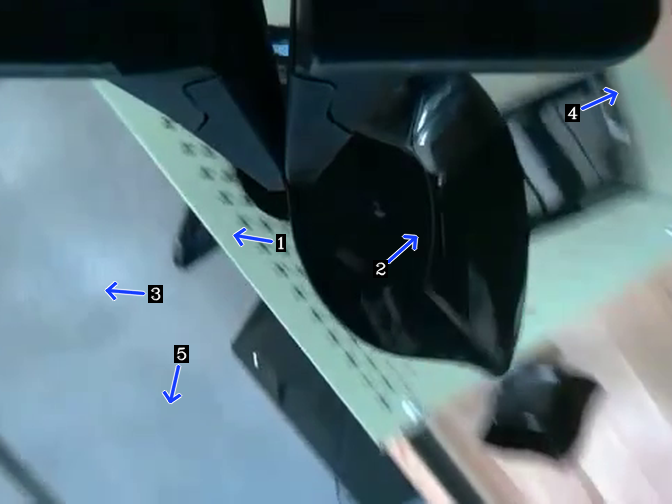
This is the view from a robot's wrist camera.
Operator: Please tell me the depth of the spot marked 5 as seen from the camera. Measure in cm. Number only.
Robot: 139.0
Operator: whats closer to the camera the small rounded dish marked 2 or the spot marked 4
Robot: small rounded dish marked 2
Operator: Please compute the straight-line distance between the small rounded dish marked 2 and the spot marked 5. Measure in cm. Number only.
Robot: 144.4
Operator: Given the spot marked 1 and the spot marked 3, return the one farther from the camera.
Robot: spot marked 3
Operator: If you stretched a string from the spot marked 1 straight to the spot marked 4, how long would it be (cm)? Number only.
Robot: 20.7
